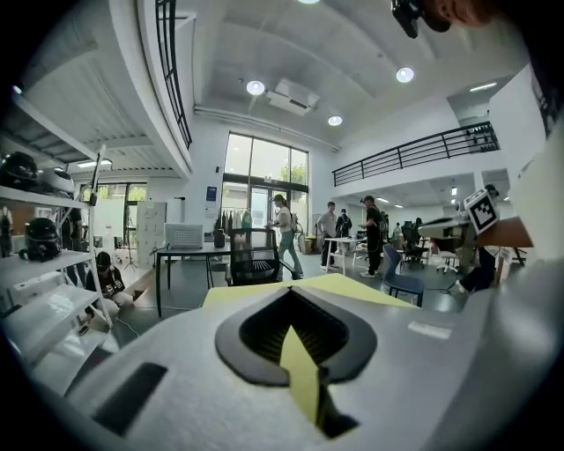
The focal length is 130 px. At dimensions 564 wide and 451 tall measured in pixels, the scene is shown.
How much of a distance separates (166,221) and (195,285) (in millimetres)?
2410

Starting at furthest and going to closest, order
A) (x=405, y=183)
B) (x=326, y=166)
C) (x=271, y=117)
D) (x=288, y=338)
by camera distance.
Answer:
(x=326, y=166) → (x=271, y=117) → (x=405, y=183) → (x=288, y=338)

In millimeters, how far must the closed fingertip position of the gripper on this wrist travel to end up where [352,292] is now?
578

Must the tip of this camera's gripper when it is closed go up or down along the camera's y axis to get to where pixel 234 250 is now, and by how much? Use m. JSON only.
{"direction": "down", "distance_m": 0.215}

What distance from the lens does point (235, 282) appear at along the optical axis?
3.908 feet

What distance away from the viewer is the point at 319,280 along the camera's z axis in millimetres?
670

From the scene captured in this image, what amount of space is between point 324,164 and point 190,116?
5.692 metres

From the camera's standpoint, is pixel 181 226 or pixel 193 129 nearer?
pixel 181 226

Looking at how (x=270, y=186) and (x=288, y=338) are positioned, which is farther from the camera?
(x=270, y=186)

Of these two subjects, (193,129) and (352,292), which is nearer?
(352,292)

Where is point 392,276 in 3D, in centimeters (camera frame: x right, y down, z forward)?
(121.7, 62.0, 125.2)

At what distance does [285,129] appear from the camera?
456.6 cm

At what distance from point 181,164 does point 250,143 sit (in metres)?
2.794

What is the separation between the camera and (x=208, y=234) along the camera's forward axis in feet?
12.347

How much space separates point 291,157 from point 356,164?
9.133 ft

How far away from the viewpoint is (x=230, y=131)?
4.166 m

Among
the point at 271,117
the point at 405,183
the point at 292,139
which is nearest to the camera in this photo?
the point at 405,183

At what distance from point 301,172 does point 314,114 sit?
2.573 meters

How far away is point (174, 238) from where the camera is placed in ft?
3.970

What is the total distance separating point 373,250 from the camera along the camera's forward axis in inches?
91.19

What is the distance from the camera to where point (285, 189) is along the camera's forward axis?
17.377 ft

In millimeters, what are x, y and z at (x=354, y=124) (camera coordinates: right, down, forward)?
(3032, -4431, 4852)

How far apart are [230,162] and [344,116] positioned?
5.061m

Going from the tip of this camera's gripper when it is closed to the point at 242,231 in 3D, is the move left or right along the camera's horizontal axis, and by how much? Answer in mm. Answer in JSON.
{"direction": "left", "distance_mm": 464}

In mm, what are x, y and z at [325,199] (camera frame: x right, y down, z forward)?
(1738, -1057, 5897)

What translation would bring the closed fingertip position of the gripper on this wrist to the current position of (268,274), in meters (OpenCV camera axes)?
(-0.205, 0.486, 1.224)

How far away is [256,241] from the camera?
53.29 inches
